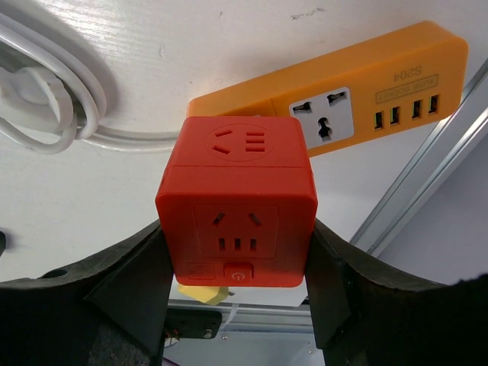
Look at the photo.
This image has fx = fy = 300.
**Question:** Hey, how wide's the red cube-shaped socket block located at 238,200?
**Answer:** I'd say 58 mm.

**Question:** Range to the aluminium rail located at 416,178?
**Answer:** About 265 mm from the camera.

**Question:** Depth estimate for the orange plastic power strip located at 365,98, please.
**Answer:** About 164 mm.

